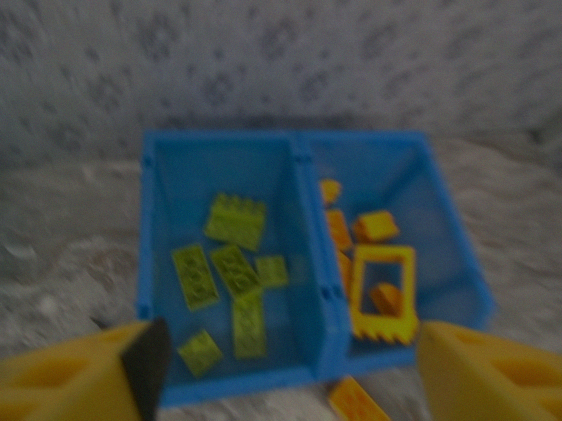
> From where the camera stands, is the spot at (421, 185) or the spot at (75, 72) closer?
The spot at (75, 72) is nearer.
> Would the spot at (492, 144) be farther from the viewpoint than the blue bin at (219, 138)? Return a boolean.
True
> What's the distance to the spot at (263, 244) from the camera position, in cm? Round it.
It's about 41 centimetres away.
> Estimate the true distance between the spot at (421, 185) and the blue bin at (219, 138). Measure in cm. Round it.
My estimate is 23 centimetres.
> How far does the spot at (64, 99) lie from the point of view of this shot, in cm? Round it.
I'd say 35 centimetres.
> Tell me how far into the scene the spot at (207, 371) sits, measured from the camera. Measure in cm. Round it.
Somewhere near 33 centimetres.
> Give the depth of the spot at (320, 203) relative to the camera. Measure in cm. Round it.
I'd say 33 centimetres.
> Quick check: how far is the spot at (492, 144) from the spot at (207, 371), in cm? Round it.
Straight line: 56 centimetres.
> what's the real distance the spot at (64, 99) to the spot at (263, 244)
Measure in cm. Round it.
Around 26 centimetres.
